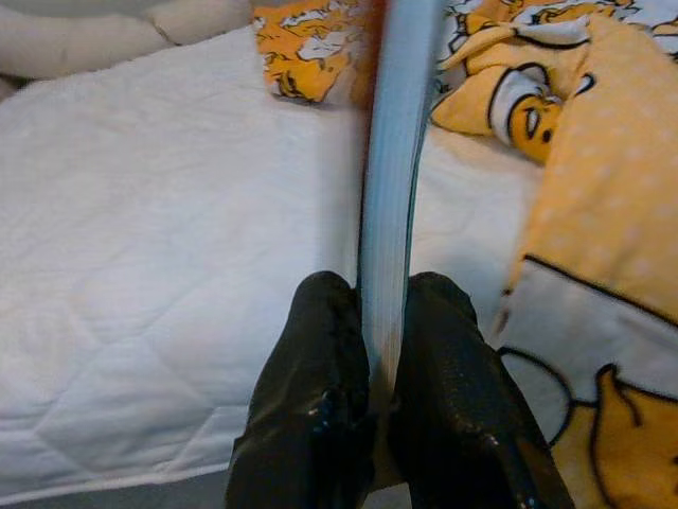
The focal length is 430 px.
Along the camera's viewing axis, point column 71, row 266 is 45.1 cm out.
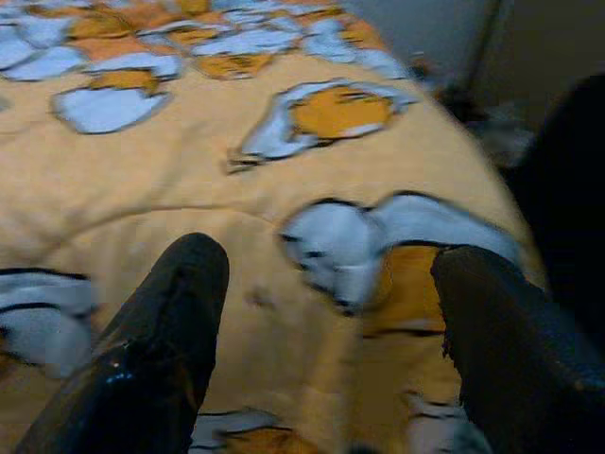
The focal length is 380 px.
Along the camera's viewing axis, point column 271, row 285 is 34.7 cm out.
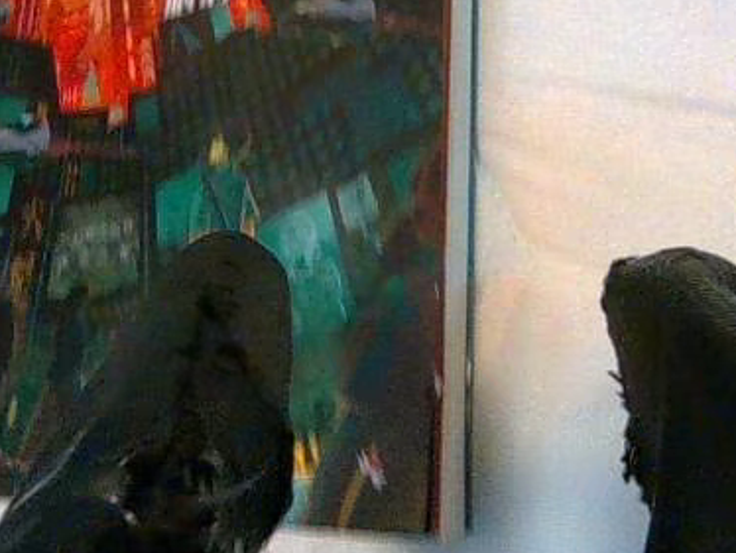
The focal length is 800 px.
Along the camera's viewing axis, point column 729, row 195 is 13.7 cm out.
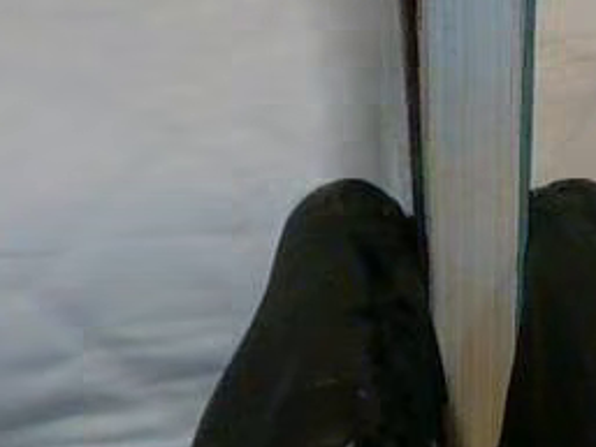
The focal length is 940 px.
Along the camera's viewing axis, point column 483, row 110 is 7.0 cm out.
